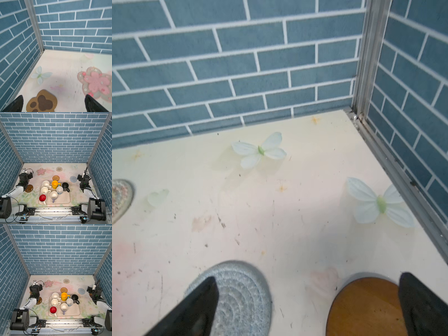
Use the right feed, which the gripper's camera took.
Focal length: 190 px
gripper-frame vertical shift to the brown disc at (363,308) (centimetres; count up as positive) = -13
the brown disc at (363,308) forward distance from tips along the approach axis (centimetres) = 6
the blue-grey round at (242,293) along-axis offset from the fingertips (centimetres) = 8
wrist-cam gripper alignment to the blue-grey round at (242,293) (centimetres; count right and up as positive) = -8, -13
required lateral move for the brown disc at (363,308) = right
